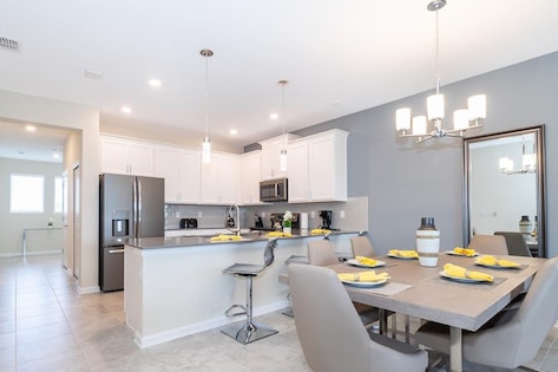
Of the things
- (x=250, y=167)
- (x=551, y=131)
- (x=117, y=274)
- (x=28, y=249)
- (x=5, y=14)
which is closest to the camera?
(x=5, y=14)

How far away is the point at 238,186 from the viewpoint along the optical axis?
669 centimetres

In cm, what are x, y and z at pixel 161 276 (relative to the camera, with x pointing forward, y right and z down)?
(287, -107, 83)

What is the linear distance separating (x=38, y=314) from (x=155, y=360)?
207cm

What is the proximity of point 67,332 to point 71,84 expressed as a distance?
2.78 metres

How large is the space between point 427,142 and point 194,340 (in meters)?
3.61

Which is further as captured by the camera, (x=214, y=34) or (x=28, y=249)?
(x=28, y=249)

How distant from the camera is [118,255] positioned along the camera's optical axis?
4614 millimetres

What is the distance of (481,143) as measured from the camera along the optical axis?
12.5 feet

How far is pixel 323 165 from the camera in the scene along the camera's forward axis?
504cm

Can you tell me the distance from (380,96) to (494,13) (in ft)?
5.90

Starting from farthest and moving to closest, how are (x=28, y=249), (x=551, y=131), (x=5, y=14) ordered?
(x=28, y=249)
(x=551, y=131)
(x=5, y=14)

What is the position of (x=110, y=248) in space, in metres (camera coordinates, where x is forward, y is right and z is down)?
(4.56, -2.44, 0.91)

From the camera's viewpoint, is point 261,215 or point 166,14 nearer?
point 166,14

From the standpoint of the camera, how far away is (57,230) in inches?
354

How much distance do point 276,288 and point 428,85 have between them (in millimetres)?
3106

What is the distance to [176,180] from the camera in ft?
18.8

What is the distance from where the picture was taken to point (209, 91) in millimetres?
4128

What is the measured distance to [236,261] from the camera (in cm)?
341

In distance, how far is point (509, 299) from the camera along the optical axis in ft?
5.28

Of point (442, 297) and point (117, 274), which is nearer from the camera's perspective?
point (442, 297)

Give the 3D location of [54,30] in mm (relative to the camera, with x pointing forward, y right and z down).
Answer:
(2722, -1901, -1313)

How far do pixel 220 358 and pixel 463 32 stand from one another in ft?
11.3
